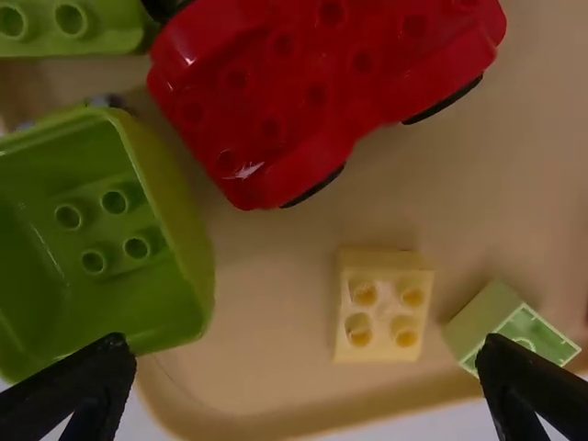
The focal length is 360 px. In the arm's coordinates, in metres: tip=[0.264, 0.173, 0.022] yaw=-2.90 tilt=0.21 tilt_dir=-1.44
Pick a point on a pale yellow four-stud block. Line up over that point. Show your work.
Pale yellow four-stud block: pixel (385, 308)
Going straight down, the gripper lands at: (300, 277)
Gap right in the image ≈ 0.030 m
Gap up in the image ≈ -0.004 m
Image right, in the arm's axes = (cos(yaw), sin(yaw)) = (cos(-2.90), sin(-2.90)) = (-0.971, -0.239)
Image up, in the arm's axes = (-sin(yaw), cos(yaw)) = (0.239, -0.971)
Move = gap right × image right + gap up × image up = 0.030 × (-0.971, -0.239) + (-0.004) × (0.239, -0.971) = (-0.030, -0.003) m
Target = tip + move = (0.264, 0.173) + (-0.030, -0.003) = (0.234, 0.170) m
Distance to move = √((-0.030)² + (-0.003)²) = 0.030 m
Already lined up (within 0.02 m)? 0.030 ≥ 0.02, so no
